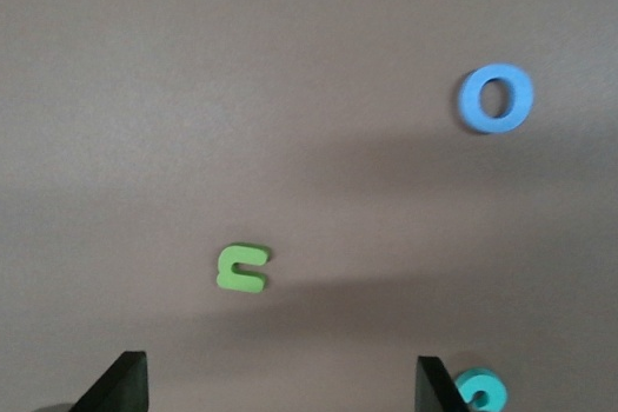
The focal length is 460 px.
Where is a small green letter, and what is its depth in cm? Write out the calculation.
Location: (230, 266)
Edge pixels: (239, 289), (246, 244)
Apparent size = sqrt((246 - 239)**2 + (289 - 244)**2) = 46 px
Physical size ~ 2.4 cm
Depth = focal length * physical size / apparent size = 460 * 2.4 / 46 = 24.0 cm
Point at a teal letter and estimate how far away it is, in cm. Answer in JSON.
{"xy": [482, 391], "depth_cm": 23.9}
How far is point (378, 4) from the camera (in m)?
0.22
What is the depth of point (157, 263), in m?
0.24
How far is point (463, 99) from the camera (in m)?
0.22
